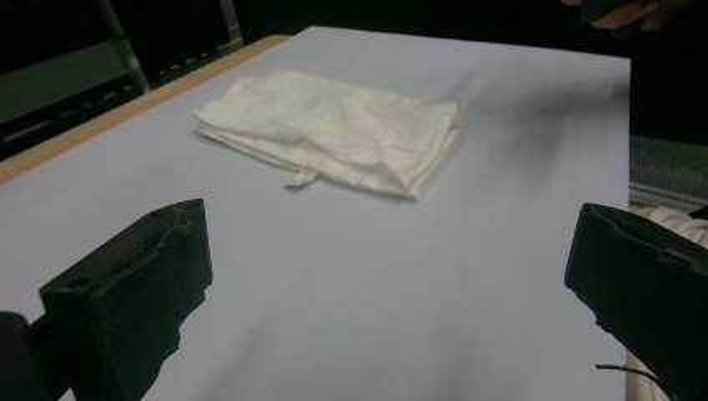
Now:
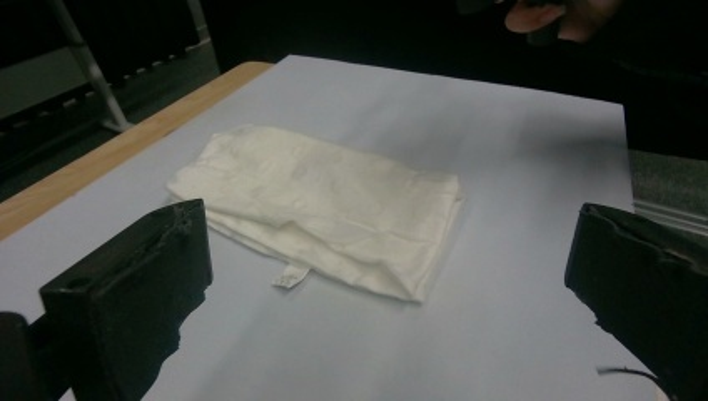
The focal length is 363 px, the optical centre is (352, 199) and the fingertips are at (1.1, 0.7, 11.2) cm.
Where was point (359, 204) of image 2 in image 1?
[365, 126]
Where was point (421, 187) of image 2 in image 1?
[422, 111]
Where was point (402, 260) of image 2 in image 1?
[401, 164]
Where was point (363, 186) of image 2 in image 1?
[369, 113]
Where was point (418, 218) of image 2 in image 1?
[417, 134]
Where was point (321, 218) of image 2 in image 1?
[330, 136]
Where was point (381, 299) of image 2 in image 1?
[380, 197]
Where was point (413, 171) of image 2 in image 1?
[415, 100]
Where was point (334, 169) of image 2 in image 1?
[344, 101]
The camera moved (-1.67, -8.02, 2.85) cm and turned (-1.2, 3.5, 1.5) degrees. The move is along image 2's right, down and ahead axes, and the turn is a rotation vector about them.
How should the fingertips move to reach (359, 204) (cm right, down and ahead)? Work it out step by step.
In image 1: (365, 126)
Lens distortion: small
Corrected for the turn = (365, 126) rotated by (1.2, -3.5, -1.5) degrees = (341, 118)
Shift in y = 118 - 204 = -86 px
Pixels from centre = 118 - 199 = -81 px
Depth = (focal length * move down - pixels from centre * move ahead) / shift = (363 * (-8.02) - (-81) * 2.85) / (-86) = (-2911.26 - (-230.85)) / (-86) = -2680.41 / (-86) = 31.2 cm
Right of the camera = (x - centre x) * depth / focal length = (359 - 352) * 31.2 / 363 = 0.6 cm
Down from the camera = (y - centre y) * depth / focal length = (204 - 199) * 31.2 / 363 = 0.4 cm
From the fingertips = (right, down, depth) - fingertips = (0.6, 0.4, 31.2) - (1.1, 0.7, 11.2) = (-0.5, -0.3, 20.0) cm
Between the fingers? no
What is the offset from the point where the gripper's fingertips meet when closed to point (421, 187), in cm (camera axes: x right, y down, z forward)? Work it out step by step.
In image 1: (422, 111)
Lens distortion: small
Corrected for the turn = (422, 111) rotated by (1.2, -3.5, -1.5) degrees = (397, 102)
Shift in y = 102 - 187 = -85 px
Pixels from centre = 102 - 199 = -97 px
Depth = (focal length * move down - pixels from centre * move ahead) / shift = (363 * (-8.02) - (-97) * 2.85) / (-85) = (-2911.26 - (-276.45)) / (-85) = -2634.81 / (-85) = 31.0 cm
Right of the camera = (x - centre x) * depth / focal length = (421 - 352) * 31.0 / 363 = 5.9 cm
Down from the camera = (y - centre y) * depth / focal length = (187 - 199) * 31.0 / 363 = -1.0 cm
From the fingertips = (right, down, depth) - fingertips = (5.9, -1.0, 31.0) - (1.1, 0.7, 11.2) = (4.8, -1.7, 19.8) cm
Between the fingers? no
